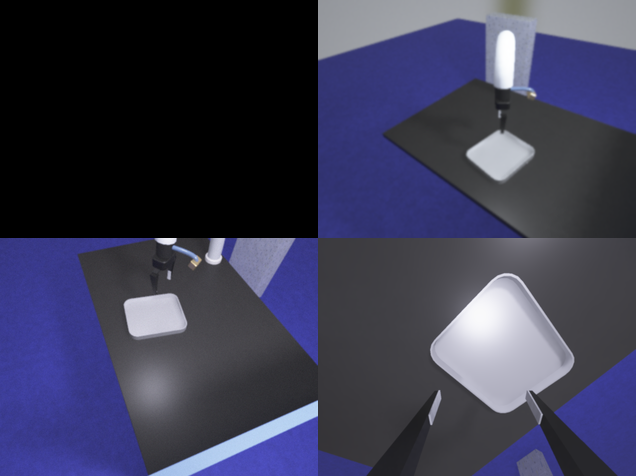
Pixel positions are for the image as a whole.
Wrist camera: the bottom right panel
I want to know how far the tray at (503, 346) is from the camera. 278mm.
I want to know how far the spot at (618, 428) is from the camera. 1643mm.
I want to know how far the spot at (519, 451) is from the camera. 1758mm.
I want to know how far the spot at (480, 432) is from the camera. 386mm.
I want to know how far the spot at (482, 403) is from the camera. 343mm.
